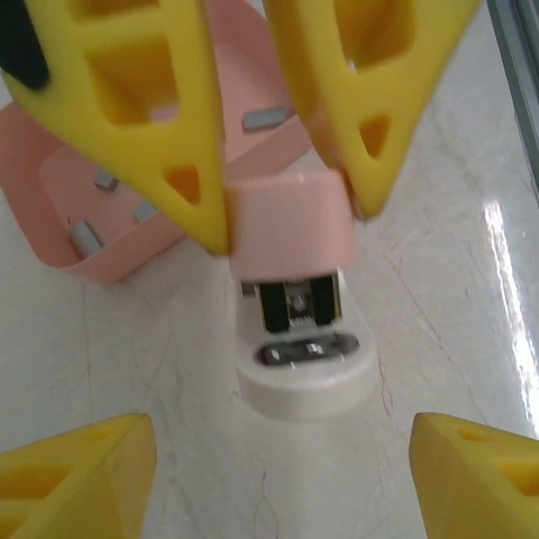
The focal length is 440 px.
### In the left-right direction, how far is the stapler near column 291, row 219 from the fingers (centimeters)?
Approximately 0.1 cm right.

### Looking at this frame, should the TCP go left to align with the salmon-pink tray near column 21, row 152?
Yes.

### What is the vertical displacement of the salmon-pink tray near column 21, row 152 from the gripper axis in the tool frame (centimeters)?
1.6 cm up in the wrist view.

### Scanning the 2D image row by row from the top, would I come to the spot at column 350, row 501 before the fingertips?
No.

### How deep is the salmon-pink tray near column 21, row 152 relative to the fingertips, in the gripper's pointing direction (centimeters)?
Around 22.7 cm forward.

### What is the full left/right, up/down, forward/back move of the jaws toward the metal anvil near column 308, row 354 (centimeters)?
0.4 cm right, 2.5 cm up and 0.4 cm back in the gripper frame.

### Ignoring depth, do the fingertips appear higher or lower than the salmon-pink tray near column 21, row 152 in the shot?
The fingertips are lower in the shot.

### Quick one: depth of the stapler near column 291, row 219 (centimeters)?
Roughly 6.5 cm.

